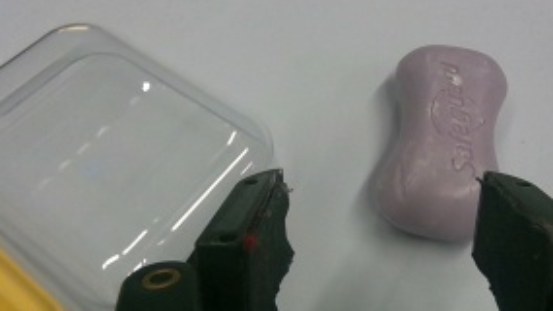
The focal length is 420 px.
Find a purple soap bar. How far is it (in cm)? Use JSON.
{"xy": [451, 80], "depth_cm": 17.6}
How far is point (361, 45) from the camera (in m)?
0.227
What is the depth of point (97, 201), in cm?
18.2
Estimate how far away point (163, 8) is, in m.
0.236
